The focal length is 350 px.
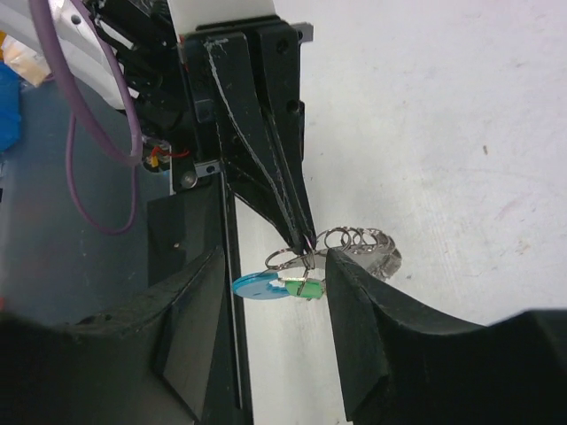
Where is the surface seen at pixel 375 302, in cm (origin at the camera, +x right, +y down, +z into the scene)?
(2.3, 2.2, 8.5)

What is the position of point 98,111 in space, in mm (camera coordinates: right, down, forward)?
(-364, -200, 689)

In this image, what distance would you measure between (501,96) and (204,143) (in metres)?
0.407

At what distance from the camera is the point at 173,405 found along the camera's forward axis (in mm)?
78

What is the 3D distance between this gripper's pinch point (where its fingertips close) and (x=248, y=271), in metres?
0.357

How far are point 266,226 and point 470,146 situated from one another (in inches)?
11.42

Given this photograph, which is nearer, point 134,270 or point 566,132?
point 566,132

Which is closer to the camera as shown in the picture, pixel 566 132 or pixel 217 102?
pixel 217 102

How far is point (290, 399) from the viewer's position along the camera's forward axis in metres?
0.431

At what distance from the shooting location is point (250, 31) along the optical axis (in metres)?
0.186

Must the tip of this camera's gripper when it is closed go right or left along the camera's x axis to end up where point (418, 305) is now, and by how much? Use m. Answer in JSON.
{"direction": "right", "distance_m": 0.036}

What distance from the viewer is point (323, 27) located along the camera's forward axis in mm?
565

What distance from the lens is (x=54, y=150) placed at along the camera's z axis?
70.4 centimetres

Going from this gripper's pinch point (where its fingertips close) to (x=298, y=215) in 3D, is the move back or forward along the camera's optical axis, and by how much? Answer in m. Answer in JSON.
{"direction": "forward", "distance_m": 0.047}

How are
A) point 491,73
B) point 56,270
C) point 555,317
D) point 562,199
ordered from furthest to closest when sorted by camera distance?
point 56,270
point 491,73
point 562,199
point 555,317

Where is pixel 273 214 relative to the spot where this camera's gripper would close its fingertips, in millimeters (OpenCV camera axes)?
(-2, -17, 68)

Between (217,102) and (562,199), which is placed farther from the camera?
(562,199)

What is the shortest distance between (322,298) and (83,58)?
400 mm

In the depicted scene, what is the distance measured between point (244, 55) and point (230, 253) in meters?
0.367

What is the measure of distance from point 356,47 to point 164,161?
361 mm

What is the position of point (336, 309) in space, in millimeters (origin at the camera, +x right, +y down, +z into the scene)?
(19, 35, 123)

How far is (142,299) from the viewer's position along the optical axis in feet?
0.289

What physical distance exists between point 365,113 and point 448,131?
11.4 centimetres

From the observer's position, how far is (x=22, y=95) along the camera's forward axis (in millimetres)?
792

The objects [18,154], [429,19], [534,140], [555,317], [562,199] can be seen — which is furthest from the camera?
[18,154]

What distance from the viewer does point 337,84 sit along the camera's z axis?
0.528 meters

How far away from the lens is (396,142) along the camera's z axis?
474 mm
